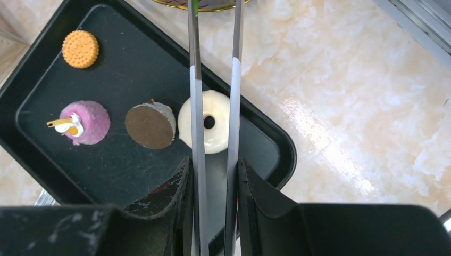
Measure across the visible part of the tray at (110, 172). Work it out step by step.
Physical span ≈ 23.9 cm
Edges: (41, 184), (163, 33)
Span in pixels = √((163 - 41)² + (184 - 33)²) = 194 px
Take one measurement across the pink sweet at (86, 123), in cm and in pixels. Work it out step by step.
Physical span ≈ 5.4 cm
Edges: (79, 101), (93, 144)
Span in pixels = √((93 - 79)² + (144 - 101)²) = 45 px
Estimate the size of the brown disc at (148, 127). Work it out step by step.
Physical span ≈ 5.7 cm
Edges: (127, 113), (171, 142)
Span in pixels = √((171 - 127)² + (142 - 113)²) = 53 px
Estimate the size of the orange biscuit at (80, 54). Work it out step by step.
Physical span ≈ 4.9 cm
Edges: (80, 30), (80, 68)
Span in pixels = 68 - 30 = 38 px
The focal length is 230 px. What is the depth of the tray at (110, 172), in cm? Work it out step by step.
Distance from the camera = focal length · physical span / span in pixels = 230 · 23.9 / 194 = 28.3 cm
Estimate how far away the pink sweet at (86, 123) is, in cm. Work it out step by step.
Distance from the camera = focal length · physical span / span in pixels = 230 · 5.4 / 45 = 27.6 cm
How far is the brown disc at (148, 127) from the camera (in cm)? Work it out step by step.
Distance from the camera = focal length · physical span / span in pixels = 230 · 5.7 / 53 = 24.7 cm
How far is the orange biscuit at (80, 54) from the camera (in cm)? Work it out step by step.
Distance from the camera = focal length · physical span / span in pixels = 230 · 4.9 / 38 = 29.7 cm
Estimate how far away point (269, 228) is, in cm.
4.9
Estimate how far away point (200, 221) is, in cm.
12.1
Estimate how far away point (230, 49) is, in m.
0.277
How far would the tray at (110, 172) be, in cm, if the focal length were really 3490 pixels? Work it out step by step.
Distance from the camera = focal length · physical span / span in pixels = 3490 · 23.9 / 194 = 430.0 cm
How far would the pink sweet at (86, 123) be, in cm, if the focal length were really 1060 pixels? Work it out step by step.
Distance from the camera = focal length · physical span / span in pixels = 1060 · 5.4 / 45 = 127.2 cm
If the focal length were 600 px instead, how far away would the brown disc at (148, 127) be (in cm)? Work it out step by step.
Distance from the camera = focal length · physical span / span in pixels = 600 · 5.7 / 53 = 64.5 cm
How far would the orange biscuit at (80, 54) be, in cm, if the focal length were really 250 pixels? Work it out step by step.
Distance from the camera = focal length · physical span / span in pixels = 250 · 4.9 / 38 = 32.2 cm
